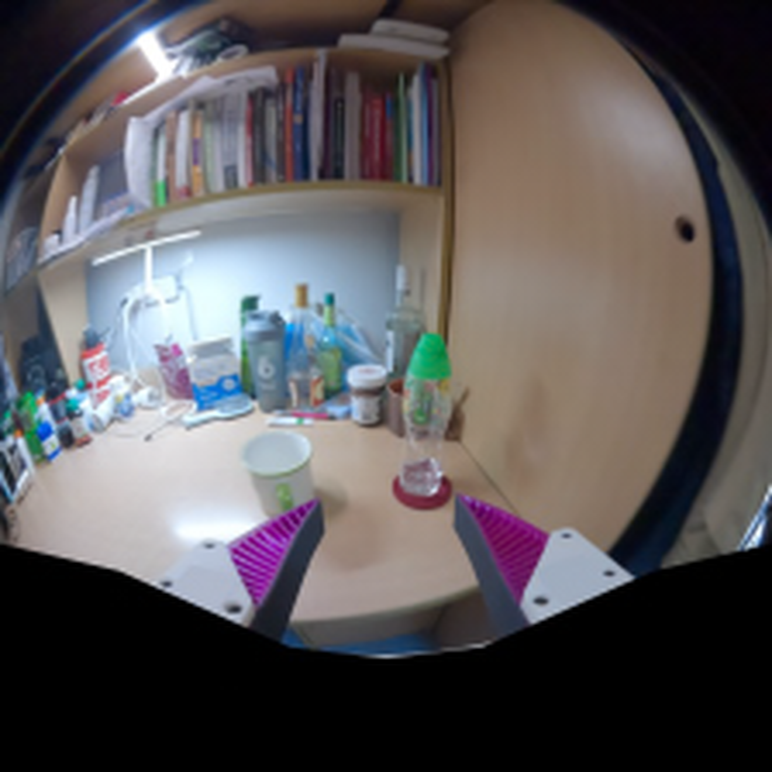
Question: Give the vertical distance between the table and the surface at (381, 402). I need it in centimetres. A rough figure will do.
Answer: 5 centimeters.

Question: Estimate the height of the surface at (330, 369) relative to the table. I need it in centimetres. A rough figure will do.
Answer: 8 centimeters.

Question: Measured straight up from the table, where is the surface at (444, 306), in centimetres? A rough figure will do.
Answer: 24 centimeters.

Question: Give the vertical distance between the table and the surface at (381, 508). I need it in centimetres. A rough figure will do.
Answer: 0 centimeters.

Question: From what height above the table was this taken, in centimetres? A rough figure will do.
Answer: 33 centimeters.

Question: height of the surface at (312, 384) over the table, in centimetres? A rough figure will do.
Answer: 7 centimeters.

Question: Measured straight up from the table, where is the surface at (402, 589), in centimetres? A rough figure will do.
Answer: 0 centimeters.

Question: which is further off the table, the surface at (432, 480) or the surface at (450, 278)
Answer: The surface at (450, 278).

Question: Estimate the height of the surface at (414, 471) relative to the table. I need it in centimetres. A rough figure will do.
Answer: 5 centimeters.

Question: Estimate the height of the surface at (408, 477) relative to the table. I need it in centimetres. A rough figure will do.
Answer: 4 centimeters.

